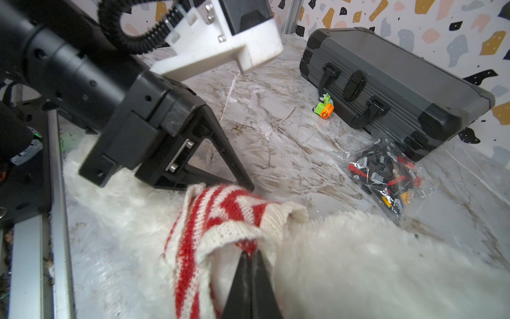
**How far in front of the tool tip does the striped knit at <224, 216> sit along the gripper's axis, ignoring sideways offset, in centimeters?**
Around 1.9 centimeters forward.

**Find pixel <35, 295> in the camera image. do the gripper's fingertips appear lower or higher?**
The gripper's fingertips are higher in the camera image.

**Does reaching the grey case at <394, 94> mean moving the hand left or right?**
Right, I think.

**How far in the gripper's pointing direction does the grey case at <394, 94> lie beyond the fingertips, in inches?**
10.2 inches in the pointing direction.

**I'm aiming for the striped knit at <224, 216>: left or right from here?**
Hmm, left.

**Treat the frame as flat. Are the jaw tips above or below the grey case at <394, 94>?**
In the frame, the jaw tips are below the grey case at <394, 94>.

